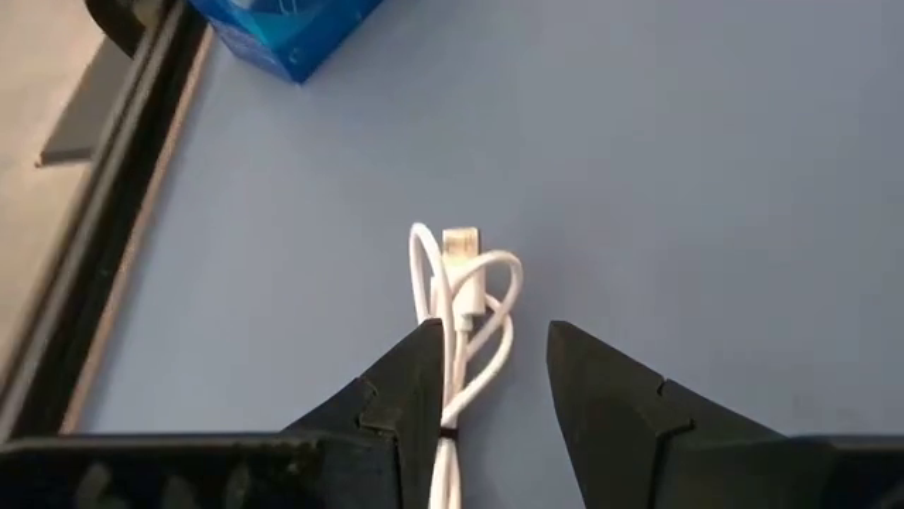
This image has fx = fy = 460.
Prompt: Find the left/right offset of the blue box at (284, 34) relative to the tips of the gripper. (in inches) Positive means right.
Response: -4.0

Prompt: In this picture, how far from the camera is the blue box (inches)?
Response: 9.6

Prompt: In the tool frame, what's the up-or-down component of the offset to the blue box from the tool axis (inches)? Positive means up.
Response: 3.4

